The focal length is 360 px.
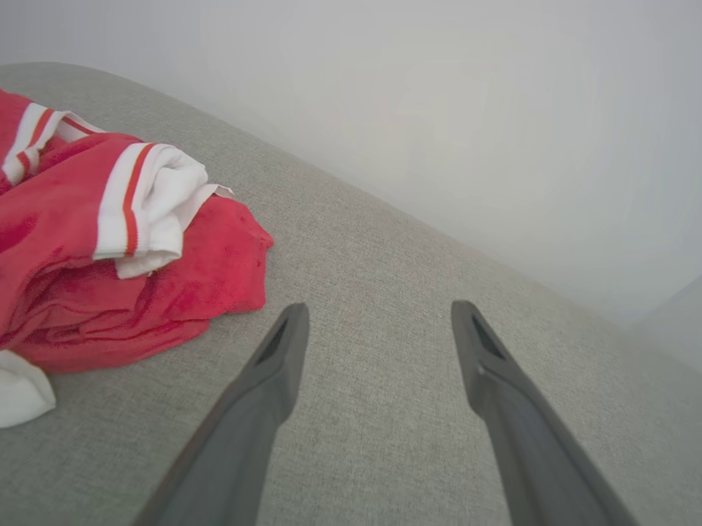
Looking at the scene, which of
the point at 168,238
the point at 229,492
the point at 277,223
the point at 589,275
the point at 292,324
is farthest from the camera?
the point at 589,275

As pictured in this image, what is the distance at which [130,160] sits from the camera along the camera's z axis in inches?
8.02

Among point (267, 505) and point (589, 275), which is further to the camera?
point (589, 275)

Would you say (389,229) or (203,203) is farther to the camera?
(389,229)

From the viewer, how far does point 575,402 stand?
29.0 cm

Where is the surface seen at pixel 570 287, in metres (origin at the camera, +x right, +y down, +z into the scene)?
(0.407, 0.046, 0.639)

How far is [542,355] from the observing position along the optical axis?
1.045 feet

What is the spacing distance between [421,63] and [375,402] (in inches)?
16.53

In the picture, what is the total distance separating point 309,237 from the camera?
308 mm

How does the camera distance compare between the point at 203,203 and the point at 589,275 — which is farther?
the point at 589,275

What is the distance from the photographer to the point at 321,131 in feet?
1.74

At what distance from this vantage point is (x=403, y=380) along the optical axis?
9.37 inches

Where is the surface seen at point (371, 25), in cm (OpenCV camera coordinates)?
(2.5, -29.3, 43.5)

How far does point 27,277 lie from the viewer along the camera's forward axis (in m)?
0.13

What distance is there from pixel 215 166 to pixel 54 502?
0.26 m

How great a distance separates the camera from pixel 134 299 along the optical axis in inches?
6.76

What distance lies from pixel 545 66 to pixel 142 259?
493 mm

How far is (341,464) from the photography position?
19.1 cm

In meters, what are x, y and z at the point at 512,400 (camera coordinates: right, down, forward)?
(0.032, 0.027, 0.069)

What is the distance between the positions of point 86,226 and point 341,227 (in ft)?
0.70

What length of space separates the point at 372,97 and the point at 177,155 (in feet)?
1.08

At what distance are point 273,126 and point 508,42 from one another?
33.5cm

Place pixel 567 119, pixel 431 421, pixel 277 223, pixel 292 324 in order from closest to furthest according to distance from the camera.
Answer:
pixel 292 324
pixel 431 421
pixel 277 223
pixel 567 119
